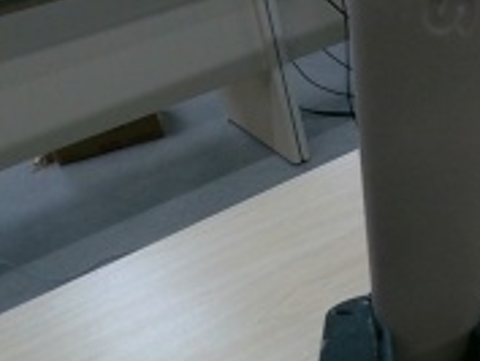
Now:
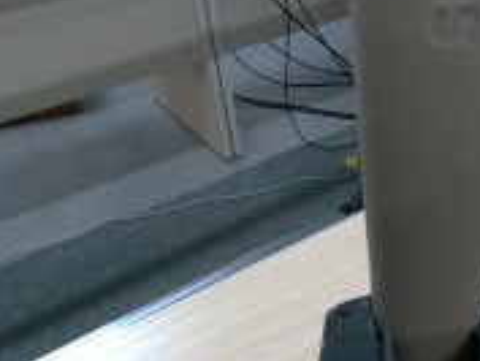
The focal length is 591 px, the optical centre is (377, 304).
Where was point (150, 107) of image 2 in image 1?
[224, 126]
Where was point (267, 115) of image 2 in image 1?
[333, 122]
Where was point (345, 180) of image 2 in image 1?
hidden
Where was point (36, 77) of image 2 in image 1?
[120, 92]
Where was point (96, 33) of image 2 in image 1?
[170, 49]
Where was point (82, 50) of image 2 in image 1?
[159, 65]
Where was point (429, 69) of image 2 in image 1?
moved
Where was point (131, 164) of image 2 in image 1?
[208, 175]
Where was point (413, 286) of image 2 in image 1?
on the gripper
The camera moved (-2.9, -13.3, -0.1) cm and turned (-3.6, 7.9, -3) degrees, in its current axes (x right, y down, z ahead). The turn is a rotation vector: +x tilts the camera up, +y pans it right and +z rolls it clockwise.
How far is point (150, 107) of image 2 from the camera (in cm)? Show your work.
In image 1: (224, 126)
Lens distortion: small
Corrected for the turn = (224, 126) rotated by (3.6, -7.9, 3) degrees = (140, 65)
Disparity in y = 65 − 107 = -42 px
Pixels from centre = 65 − 304 = -239 px
Depth = (focal length × move down − pixels from centre × move ahead) ÷ disparity = (591 × (-13.3) − (-239) × (-0.1)) ÷ (-42) = (-7860.3 − 23.9) ÷ (-42) = -7884.2 ÷ (-42) = 187.7 cm
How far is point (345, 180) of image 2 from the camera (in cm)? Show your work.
In image 1: hidden, so can't triangulate
Estimated depth ≈ 166.2 cm
